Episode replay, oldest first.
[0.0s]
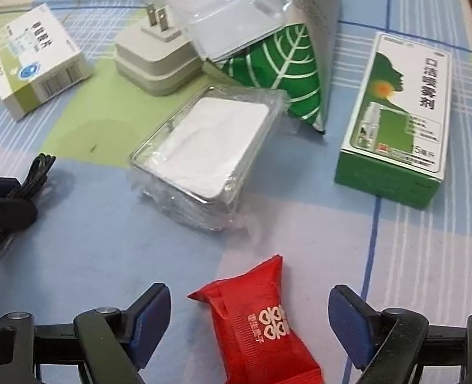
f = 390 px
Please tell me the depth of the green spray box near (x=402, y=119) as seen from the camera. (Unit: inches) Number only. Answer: 8.0
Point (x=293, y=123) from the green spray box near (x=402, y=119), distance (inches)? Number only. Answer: 2.7
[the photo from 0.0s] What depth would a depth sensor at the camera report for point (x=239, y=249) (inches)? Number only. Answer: 8.1
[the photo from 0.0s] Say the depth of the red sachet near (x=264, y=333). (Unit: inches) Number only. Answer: 5.9
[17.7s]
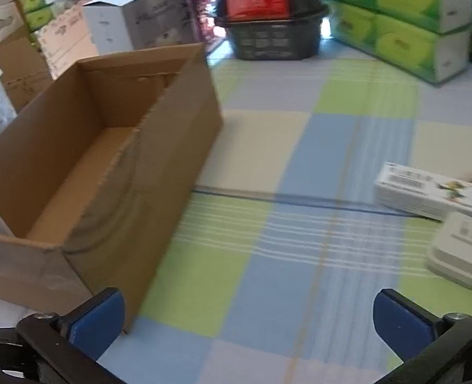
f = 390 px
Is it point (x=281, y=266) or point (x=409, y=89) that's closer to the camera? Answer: point (x=281, y=266)
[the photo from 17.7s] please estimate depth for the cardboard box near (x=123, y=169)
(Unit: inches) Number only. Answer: 12.9
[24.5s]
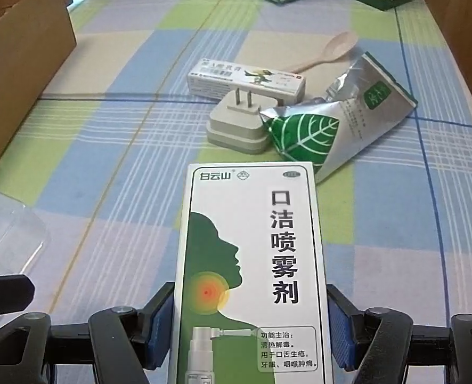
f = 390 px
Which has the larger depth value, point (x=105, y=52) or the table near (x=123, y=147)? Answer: point (x=105, y=52)
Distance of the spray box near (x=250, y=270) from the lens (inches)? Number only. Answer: 5.1
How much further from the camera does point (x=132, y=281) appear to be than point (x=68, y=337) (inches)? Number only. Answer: 8.3
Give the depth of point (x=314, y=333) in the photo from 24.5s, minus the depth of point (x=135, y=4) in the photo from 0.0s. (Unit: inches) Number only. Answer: -8.7
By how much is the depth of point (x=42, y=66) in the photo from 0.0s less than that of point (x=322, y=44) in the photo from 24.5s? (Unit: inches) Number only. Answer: 9.5
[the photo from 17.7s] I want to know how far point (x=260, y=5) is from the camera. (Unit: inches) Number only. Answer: 23.7
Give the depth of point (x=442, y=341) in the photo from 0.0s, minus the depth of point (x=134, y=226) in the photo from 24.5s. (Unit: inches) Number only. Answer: -9.7
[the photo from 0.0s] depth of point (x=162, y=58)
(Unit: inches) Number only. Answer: 9.8
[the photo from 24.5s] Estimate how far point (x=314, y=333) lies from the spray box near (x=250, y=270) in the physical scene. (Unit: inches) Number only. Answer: 1.2
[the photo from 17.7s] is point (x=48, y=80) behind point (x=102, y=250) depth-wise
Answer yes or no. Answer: Yes.
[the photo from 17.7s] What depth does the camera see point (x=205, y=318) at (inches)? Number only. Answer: 13.5
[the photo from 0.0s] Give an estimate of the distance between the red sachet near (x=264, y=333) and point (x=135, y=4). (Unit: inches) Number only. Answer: 12.3
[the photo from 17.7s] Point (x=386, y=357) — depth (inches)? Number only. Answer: 11.1
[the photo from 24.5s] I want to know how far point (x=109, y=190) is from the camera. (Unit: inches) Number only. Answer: 14.1
